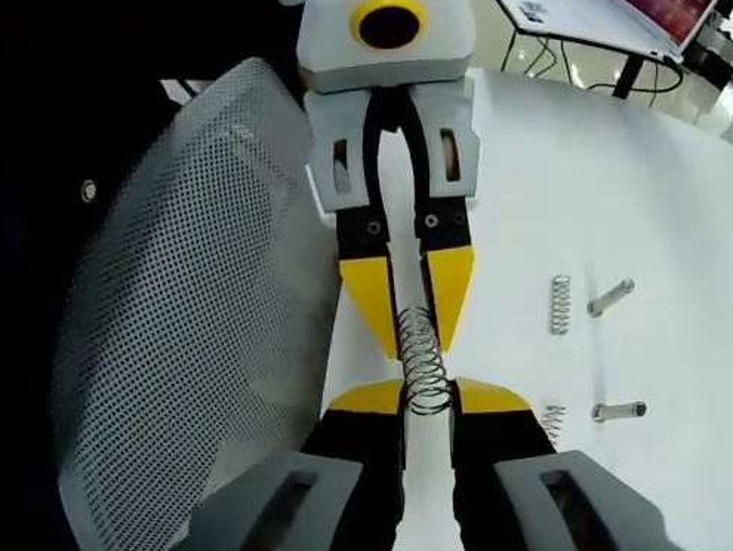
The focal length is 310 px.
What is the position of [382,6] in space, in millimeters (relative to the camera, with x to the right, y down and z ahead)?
(1, -85, 73)

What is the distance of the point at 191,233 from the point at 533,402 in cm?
27.3

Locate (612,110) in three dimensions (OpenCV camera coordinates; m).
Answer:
(0.394, -0.266, 0.341)

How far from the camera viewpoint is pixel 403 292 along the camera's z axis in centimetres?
26.1

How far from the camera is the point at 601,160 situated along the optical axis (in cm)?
29.6

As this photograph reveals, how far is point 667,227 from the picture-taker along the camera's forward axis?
0.796 feet

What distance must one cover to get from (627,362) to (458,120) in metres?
0.25

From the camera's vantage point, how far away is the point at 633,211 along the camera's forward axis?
25.9 cm

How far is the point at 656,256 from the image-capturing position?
231 millimetres

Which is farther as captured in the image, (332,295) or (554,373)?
(332,295)

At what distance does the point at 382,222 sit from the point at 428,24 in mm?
83

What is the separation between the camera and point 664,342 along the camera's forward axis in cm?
19.4

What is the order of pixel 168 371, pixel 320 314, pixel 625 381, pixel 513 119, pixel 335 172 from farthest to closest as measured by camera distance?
pixel 513 119
pixel 320 314
pixel 625 381
pixel 168 371
pixel 335 172

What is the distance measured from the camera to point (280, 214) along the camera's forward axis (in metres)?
0.26

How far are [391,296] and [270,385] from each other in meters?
0.16

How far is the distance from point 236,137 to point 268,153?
0.117 feet

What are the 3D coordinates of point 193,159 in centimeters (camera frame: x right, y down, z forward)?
(-11.8, -7.2, 17.5)

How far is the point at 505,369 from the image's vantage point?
0.22m

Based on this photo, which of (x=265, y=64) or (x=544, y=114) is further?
(x=544, y=114)

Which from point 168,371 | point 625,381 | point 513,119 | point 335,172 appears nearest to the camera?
point 335,172

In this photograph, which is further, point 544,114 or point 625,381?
point 544,114

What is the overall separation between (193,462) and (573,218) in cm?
39.4

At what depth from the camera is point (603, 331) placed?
8.45 inches
